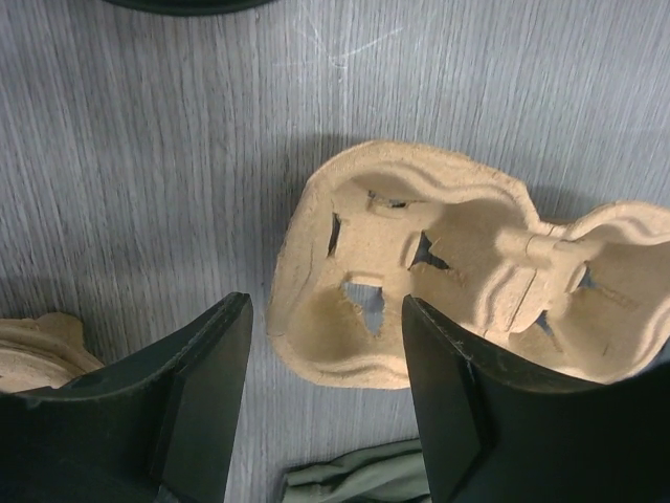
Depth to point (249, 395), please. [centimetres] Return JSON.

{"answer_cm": 21.9}

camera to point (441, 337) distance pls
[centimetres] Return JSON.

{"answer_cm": 10.1}

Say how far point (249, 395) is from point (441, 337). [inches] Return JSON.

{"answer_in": 5.8}

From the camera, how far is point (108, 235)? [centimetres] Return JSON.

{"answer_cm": 16.8}

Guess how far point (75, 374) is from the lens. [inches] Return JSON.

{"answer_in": 5.1}

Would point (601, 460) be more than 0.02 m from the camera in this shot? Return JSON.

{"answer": true}

